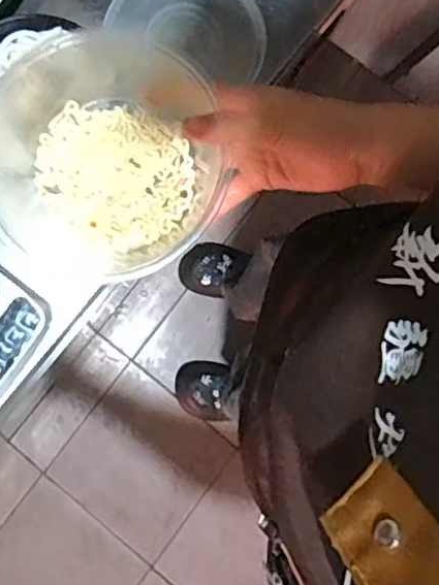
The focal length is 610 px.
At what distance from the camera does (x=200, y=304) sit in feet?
4.77

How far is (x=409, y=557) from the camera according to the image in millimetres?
244

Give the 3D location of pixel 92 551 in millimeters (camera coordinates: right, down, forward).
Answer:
(-288, 547, 1444)

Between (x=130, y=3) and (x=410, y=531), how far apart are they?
0.55m

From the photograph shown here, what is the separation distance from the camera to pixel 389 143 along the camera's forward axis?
1.298ft

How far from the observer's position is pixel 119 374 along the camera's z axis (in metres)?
1.45

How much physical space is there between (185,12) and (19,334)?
374mm

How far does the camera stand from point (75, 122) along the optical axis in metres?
0.44

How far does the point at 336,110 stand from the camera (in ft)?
1.30

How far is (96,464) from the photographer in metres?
1.45

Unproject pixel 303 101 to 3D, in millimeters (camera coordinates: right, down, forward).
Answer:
(56, -132, 401)

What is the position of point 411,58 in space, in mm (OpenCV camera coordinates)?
(334, -415, 1035)

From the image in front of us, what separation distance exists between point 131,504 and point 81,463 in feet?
0.47

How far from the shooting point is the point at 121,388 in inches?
57.39

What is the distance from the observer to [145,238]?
0.44 m

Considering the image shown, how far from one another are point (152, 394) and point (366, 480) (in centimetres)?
122.2
